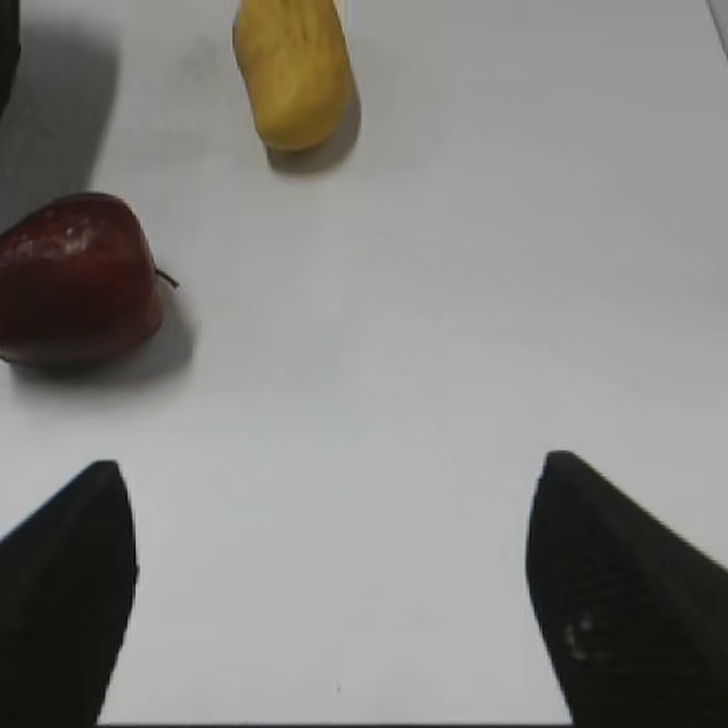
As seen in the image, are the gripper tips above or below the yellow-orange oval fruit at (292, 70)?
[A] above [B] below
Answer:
B
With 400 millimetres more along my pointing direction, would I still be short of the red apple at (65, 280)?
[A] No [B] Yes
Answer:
A
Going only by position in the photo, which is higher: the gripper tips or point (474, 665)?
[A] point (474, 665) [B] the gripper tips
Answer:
B
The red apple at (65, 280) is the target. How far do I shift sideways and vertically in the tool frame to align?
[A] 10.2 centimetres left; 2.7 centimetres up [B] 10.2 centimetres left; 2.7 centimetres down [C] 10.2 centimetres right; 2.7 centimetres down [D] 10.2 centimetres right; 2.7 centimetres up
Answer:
B
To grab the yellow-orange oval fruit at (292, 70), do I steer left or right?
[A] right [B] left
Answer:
B
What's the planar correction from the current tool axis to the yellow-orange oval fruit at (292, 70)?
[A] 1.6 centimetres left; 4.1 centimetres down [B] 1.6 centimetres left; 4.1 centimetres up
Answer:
B
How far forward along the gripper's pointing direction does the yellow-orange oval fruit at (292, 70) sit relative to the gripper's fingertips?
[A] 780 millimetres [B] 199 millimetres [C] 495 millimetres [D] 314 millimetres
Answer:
D
